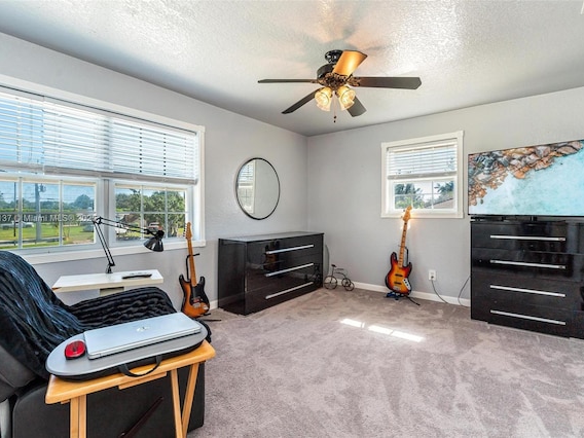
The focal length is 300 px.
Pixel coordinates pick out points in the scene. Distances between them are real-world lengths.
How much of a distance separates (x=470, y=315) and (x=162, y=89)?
4051 millimetres

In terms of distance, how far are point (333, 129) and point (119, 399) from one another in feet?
13.6

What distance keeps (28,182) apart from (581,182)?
4709mm

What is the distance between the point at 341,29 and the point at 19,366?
8.03ft

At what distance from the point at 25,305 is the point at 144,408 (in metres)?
0.68

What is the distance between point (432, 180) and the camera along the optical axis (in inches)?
155

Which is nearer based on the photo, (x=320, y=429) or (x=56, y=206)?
(x=320, y=429)

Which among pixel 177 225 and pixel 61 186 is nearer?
pixel 61 186

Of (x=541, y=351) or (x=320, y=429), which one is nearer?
(x=320, y=429)

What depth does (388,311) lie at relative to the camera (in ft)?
11.4

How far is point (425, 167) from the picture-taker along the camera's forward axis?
3.97m

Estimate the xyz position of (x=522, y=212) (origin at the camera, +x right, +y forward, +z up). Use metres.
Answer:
(2.31, 2.97, 0.07)

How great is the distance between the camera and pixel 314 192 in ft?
16.5

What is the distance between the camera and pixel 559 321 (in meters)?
2.68

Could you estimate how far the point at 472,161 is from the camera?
10.8 ft

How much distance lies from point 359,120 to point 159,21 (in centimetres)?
281

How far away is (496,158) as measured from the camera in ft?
10.2

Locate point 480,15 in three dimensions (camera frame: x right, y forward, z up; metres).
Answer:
(1.21, 1.91, 1.31)

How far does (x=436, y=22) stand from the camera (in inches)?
77.6

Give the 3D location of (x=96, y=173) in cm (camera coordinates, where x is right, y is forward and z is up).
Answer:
(-174, 265, 41)

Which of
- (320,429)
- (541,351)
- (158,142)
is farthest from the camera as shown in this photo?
(158,142)

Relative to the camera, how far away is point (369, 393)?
1890 millimetres

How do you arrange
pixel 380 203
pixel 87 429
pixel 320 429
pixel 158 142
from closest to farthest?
pixel 87 429, pixel 320 429, pixel 158 142, pixel 380 203
